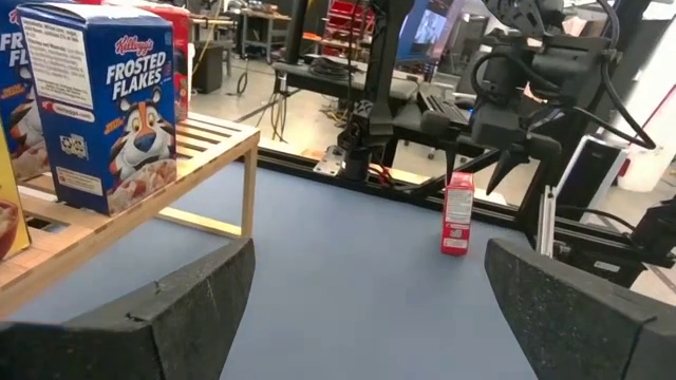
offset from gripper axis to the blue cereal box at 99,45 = left 5.6 inches, then up 2.7 inches
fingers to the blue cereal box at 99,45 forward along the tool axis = 4.1 inches
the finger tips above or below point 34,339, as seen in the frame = above
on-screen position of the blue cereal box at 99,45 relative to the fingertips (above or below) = above
